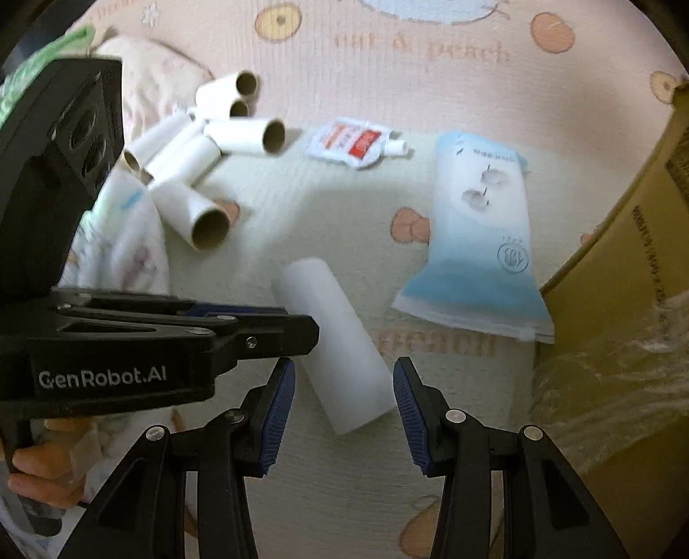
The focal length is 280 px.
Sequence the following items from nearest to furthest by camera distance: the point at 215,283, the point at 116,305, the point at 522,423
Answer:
the point at 116,305 → the point at 522,423 → the point at 215,283

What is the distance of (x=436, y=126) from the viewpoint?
0.289m

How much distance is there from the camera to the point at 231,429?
0.066 m

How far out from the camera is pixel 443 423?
73 millimetres

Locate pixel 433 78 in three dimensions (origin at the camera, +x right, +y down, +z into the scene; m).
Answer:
(0.108, -0.244, 0.252)

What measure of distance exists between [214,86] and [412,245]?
1.163 feet

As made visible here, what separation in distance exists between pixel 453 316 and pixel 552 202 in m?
0.219

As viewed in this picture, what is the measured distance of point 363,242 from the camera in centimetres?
24.6

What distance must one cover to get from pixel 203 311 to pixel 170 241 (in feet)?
0.697

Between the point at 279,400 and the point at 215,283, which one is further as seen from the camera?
the point at 215,283

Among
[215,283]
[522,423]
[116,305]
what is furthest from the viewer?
[215,283]

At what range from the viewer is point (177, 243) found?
258mm

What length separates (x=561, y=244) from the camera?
22.6 centimetres

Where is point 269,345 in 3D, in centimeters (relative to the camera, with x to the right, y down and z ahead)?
(-3.0, 2.7, 10.6)

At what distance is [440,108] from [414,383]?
0.318m

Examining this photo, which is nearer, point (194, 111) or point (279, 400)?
point (279, 400)

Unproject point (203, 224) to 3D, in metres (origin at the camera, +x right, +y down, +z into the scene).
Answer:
(-0.144, -0.057, 0.251)

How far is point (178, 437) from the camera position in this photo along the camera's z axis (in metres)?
0.061

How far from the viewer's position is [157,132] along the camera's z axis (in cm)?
28.1

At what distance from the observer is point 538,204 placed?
0.819 ft

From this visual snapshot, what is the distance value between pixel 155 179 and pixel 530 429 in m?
0.387

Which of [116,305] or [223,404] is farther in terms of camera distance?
[223,404]
